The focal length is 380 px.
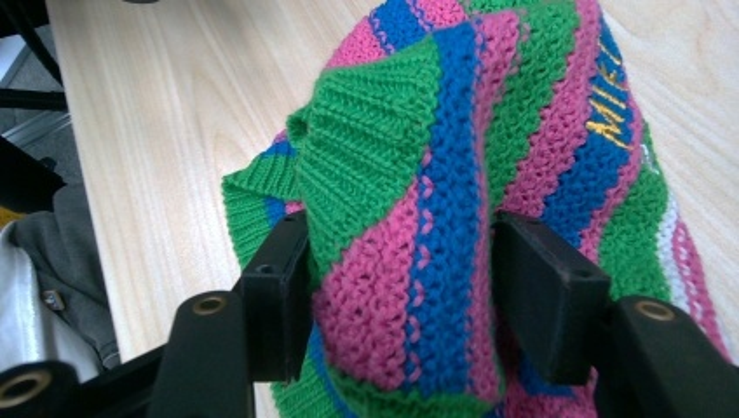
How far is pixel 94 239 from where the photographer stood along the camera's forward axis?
28.2 centimetres

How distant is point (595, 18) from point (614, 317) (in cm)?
6.9

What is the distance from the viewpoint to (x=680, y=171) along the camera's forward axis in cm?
12.2

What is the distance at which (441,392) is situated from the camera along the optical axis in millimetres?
69

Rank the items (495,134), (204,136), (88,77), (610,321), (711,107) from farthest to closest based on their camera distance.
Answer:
1. (88,77)
2. (204,136)
3. (711,107)
4. (495,134)
5. (610,321)

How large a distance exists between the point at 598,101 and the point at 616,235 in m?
0.03

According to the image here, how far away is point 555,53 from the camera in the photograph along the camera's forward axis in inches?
3.31

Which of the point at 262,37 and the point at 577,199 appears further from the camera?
the point at 262,37

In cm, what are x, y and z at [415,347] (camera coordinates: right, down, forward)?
(0.9, 2.5, 6.9)

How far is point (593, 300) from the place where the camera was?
2.53 inches

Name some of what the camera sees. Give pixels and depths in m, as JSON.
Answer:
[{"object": "hat", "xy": [410, 262], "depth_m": 0.071}]

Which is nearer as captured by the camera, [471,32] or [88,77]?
[471,32]

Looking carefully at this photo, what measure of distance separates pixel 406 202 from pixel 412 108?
19 millimetres

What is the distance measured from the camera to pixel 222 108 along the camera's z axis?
0.17 meters

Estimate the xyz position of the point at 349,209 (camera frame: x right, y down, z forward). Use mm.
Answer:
(-4, 0, 79)

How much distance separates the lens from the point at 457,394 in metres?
0.07

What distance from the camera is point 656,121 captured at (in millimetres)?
129

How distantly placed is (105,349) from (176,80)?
175 mm
